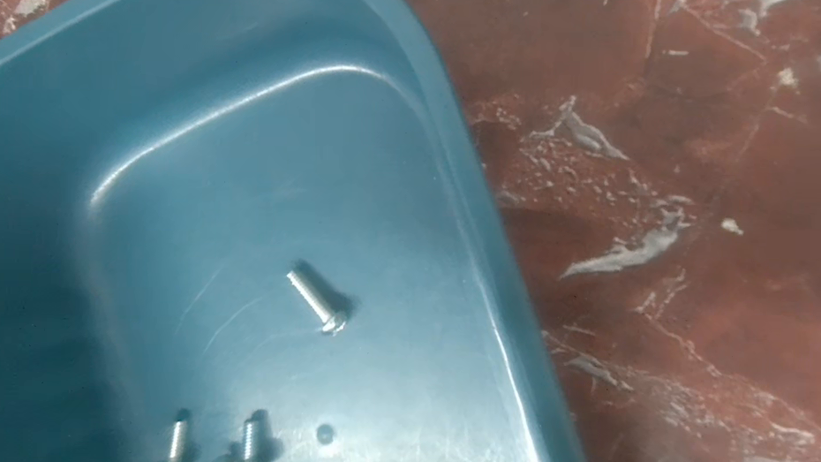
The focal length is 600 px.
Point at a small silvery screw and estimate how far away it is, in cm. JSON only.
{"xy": [325, 307], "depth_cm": 19.1}
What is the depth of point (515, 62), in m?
0.180
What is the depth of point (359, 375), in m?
0.191
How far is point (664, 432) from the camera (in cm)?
17.2
